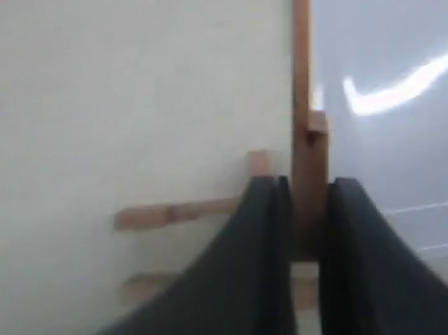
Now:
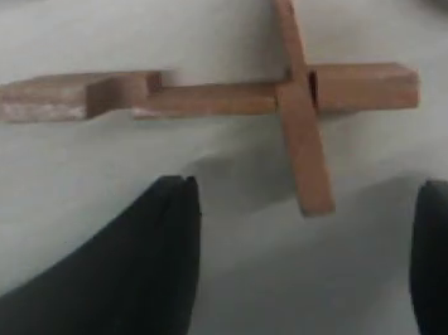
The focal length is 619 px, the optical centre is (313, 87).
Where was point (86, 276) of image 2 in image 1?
on the gripper
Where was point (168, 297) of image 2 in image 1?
on the gripper
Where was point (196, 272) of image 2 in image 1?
on the gripper
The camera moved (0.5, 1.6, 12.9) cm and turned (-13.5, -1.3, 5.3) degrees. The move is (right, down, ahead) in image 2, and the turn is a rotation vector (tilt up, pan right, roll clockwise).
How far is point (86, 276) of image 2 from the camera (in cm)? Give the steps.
In image 1: it moves with the camera, so can't triangulate
Depth ≈ 7.9 cm
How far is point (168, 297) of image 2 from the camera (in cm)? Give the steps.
In image 1: it moves with the camera, so can't triangulate
Depth ≈ 9.8 cm
